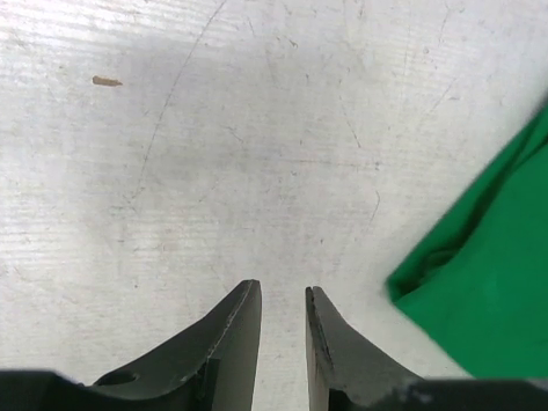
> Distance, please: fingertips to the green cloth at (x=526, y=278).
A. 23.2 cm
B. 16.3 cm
A. 23.2 cm
